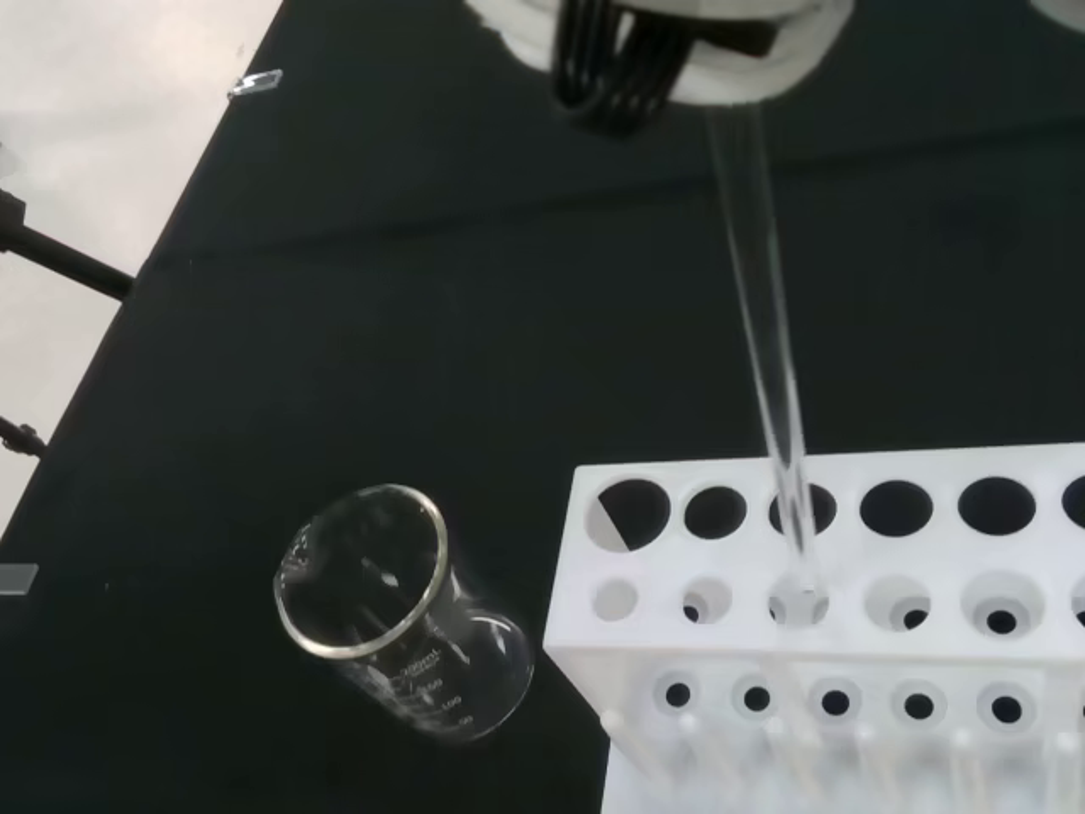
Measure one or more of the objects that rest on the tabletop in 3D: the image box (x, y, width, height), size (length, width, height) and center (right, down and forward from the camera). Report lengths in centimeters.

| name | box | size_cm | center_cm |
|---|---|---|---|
| clear glass beaker | [275, 485, 259, 258] | [6.9, 6.6, 9.9] | [-4.9, 8.7, 41.3] |

